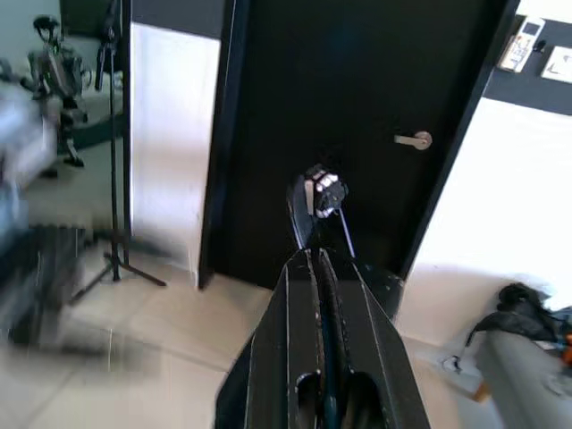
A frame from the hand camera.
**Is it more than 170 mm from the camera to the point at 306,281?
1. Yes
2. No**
2. No

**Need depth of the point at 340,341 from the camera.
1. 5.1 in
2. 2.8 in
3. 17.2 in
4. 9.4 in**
2. 2.8 in

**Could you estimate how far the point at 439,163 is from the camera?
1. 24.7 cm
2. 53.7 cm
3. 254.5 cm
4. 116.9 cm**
4. 116.9 cm

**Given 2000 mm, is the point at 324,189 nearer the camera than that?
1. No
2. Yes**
2. Yes

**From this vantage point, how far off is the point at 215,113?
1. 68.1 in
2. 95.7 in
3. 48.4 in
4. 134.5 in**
3. 48.4 in

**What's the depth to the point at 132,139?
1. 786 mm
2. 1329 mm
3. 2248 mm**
2. 1329 mm

